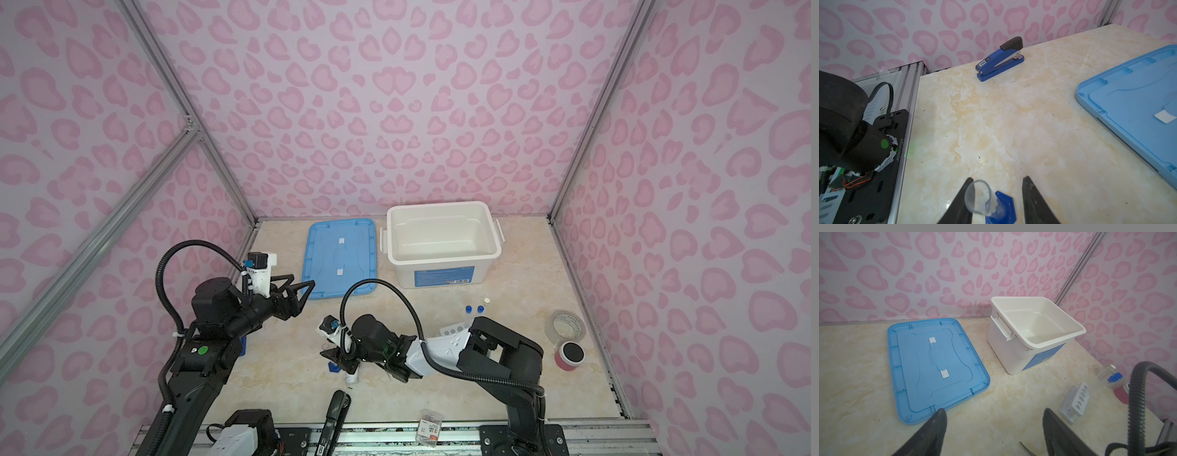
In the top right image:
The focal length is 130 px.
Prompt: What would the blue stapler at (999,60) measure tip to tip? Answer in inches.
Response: Around 5.7 inches long.

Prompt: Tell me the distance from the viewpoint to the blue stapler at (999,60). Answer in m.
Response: Around 0.332 metres.

